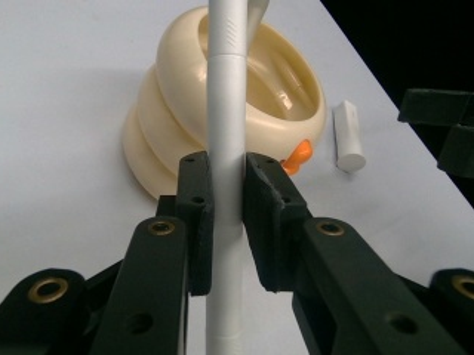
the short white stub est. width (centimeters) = 2.3
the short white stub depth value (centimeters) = 32.8
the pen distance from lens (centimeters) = 8.8
